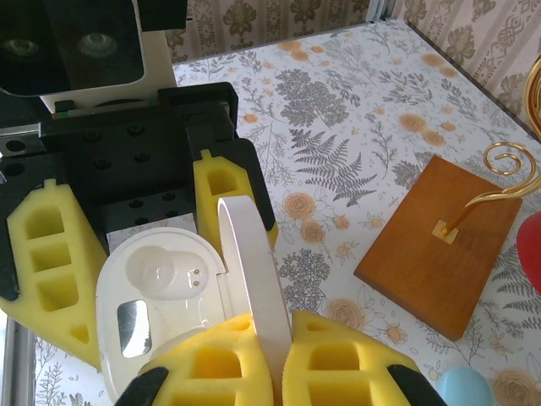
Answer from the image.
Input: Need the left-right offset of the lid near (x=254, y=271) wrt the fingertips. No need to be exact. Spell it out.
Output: Six millimetres to the left.
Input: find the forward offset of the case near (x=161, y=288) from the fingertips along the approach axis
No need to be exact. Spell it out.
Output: Twelve millimetres.
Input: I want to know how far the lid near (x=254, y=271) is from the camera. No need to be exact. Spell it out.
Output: Seventy-seven millimetres.
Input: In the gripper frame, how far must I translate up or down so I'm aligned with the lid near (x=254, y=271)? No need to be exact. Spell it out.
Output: Twenty-five millimetres up.
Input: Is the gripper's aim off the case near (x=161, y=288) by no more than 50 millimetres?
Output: Yes.
